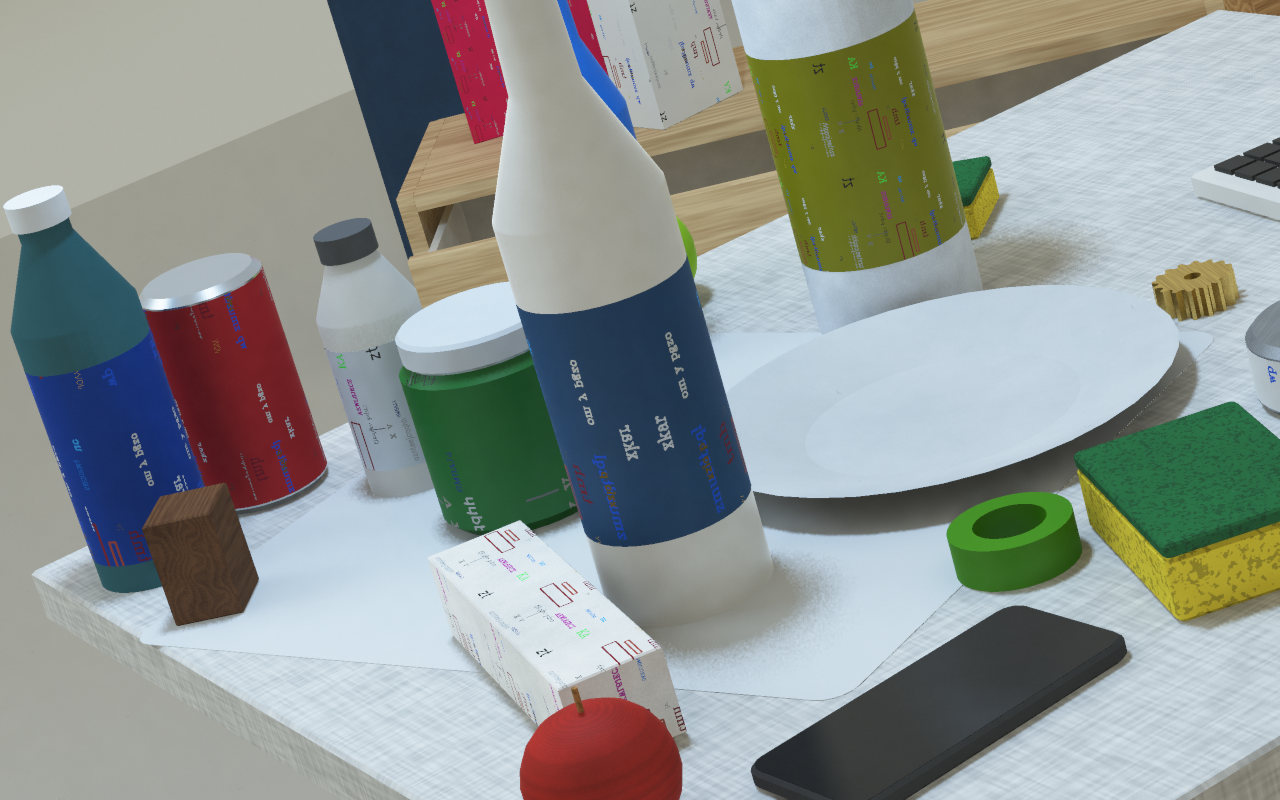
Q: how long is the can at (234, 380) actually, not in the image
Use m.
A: 0.13 metres
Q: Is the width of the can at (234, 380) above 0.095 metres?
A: no
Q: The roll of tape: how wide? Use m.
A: 0.05 metres
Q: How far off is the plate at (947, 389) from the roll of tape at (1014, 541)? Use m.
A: 0.22 metres
